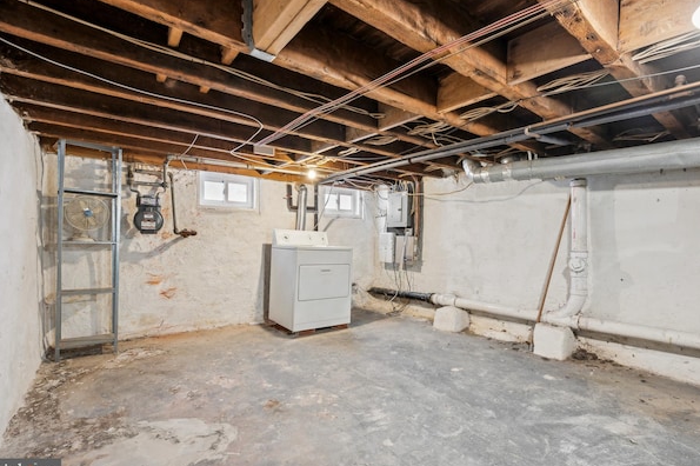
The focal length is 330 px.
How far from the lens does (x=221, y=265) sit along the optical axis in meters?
3.94

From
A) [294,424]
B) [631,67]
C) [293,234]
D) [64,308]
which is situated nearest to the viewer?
[631,67]

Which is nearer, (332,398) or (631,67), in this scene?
(631,67)

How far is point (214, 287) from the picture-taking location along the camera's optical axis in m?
3.89

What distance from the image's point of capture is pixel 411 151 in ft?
10.5

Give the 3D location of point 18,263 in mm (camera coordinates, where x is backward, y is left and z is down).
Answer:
(-2090, 2078, 189)

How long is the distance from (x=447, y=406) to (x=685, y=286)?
215 centimetres

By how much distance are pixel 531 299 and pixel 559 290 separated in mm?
284

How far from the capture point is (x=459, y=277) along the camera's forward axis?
402 cm

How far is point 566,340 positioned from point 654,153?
1673mm

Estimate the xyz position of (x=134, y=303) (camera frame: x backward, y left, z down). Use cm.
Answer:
(-344, 224, 73)

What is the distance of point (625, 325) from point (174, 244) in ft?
14.4

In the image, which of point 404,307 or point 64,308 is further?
point 404,307

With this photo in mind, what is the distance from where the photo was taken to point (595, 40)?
4.17 feet

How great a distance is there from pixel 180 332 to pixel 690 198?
16.0 feet

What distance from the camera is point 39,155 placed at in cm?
282

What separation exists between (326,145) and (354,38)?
4.36 ft

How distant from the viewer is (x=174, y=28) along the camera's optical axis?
1.35m

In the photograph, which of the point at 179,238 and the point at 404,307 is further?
the point at 404,307

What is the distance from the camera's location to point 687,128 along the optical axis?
228 cm

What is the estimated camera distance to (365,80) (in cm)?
170

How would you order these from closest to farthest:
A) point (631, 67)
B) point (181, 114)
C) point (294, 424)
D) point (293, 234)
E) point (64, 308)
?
point (631, 67) < point (294, 424) < point (181, 114) < point (64, 308) < point (293, 234)

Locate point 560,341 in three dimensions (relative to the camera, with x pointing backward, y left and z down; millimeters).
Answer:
(-2886, -1891, 977)
